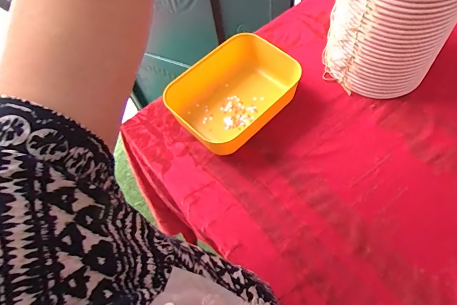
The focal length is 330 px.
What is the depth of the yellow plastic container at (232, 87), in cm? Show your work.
Edges: (187, 130), (279, 48)
Actual span ≈ 19.6 cm
Apparent span = √((279 - 187)² + (130 - 48)²) = 123 px
Distance from the camera = focal length × actual span / apparent span = 330 × 19.6 / 123 = 52.6 cm
